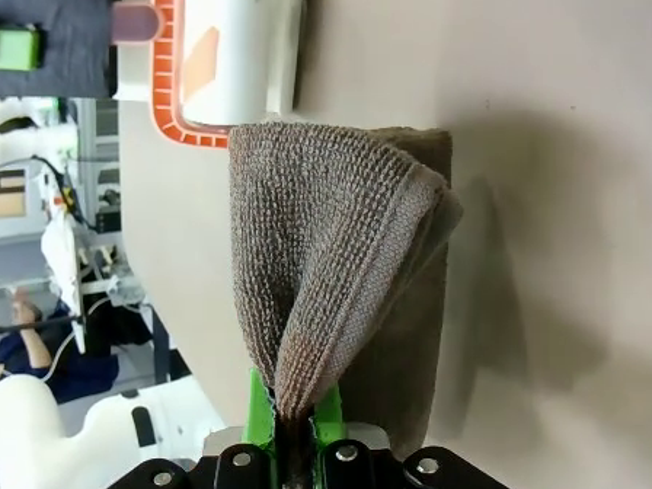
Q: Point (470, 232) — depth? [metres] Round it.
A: 0.23 metres, roughly.
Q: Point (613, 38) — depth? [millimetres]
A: Looks like 147 millimetres.
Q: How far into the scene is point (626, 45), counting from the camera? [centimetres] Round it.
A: I'd say 14 centimetres.
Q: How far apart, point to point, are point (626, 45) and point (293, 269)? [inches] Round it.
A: Estimated: 5 inches.
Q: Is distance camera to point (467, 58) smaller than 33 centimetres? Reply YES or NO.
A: YES
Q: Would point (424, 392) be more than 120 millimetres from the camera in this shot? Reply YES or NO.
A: YES
